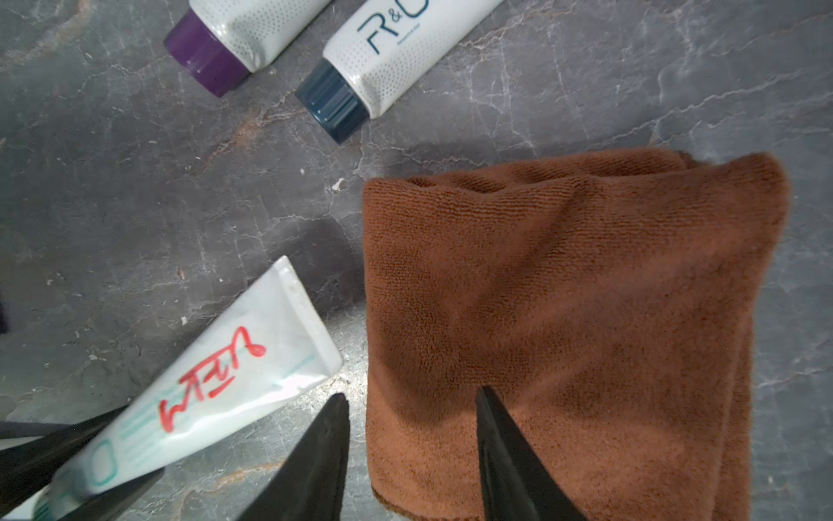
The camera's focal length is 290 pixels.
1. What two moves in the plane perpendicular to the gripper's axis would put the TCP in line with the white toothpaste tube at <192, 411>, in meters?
The alignment correction needed for the white toothpaste tube at <192, 411> in the gripper's frame is 0.095m left and 0.025m down.
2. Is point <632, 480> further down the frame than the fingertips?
Yes.
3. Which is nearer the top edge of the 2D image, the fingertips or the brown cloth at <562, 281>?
The brown cloth at <562, 281> is nearer the top of the 2D image than the fingertips.
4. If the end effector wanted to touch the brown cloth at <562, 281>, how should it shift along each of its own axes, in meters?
Move the gripper 0.058m right, 0.029m up and 0.035m forward.
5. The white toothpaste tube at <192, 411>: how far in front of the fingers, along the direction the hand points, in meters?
About 0.021m, forward only.
